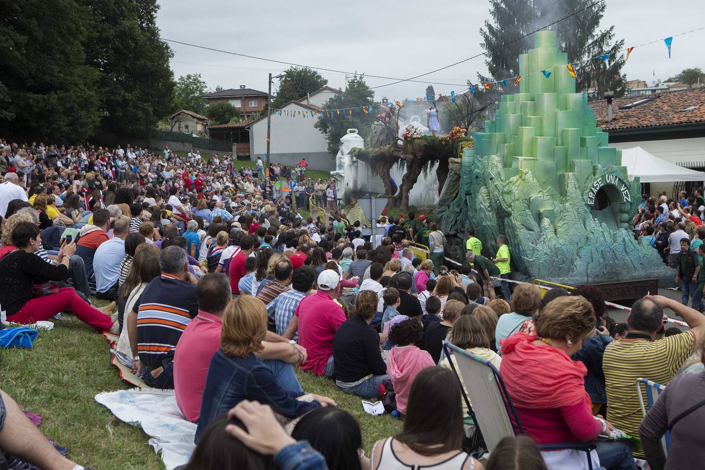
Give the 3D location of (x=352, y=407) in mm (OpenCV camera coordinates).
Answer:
(2, 1649, 6051)

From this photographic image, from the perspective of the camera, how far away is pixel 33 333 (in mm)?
6293

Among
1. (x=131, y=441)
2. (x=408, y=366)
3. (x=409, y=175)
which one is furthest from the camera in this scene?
(x=409, y=175)

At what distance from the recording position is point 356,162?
1441 inches

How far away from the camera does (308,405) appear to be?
384cm

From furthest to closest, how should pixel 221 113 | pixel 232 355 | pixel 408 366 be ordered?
pixel 221 113
pixel 408 366
pixel 232 355

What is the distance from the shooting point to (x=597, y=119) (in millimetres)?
32625

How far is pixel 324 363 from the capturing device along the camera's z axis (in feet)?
22.6

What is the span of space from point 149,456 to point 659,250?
49.9 ft

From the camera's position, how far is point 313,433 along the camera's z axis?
264 cm

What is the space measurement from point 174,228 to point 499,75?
35.4m

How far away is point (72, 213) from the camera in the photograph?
11203 millimetres

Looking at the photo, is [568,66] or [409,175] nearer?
[568,66]

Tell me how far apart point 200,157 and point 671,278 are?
3221cm

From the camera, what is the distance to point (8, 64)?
101 ft

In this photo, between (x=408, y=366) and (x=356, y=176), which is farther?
(x=356, y=176)

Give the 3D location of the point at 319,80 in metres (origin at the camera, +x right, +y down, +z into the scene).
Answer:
(-3.62, -16.84, 69.12)

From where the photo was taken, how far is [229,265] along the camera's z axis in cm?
938

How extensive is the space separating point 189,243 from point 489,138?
10.1 meters

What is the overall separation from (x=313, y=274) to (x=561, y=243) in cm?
957

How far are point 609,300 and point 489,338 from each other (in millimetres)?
10445

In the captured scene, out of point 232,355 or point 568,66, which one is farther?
point 568,66

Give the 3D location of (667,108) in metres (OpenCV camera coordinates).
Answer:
(15.24, -6.14, 30.69)
